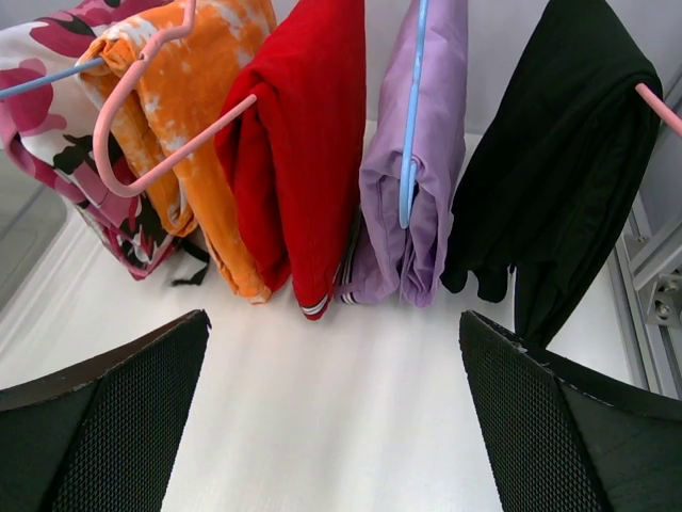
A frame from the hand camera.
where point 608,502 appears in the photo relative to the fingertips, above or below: below
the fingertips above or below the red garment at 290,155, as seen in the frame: below
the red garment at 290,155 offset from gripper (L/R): left: 29 mm
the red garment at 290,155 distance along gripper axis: 149 mm
